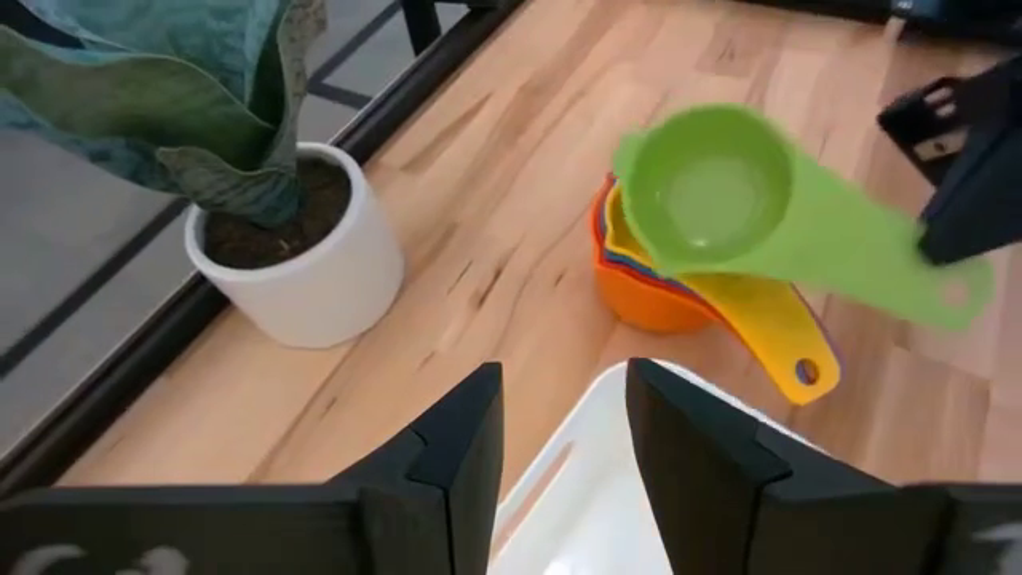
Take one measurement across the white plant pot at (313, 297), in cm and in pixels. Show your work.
True size ~ 9.2 cm
Edge pixels: (230, 297), (381, 208)
Size in the image = sqrt((381 - 230)**2 + (297 - 208)**2) = 175 px
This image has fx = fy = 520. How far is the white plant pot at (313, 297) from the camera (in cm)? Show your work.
Depth = focal length * true size / size in the image = 520 * 9.2 / 175 = 27.3 cm
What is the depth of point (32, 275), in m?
1.582
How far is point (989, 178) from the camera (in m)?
0.170
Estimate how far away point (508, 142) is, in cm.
39.8
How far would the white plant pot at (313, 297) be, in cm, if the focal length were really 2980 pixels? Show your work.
Depth = focal length * true size / size in the image = 2980 * 9.2 / 175 = 156.7 cm
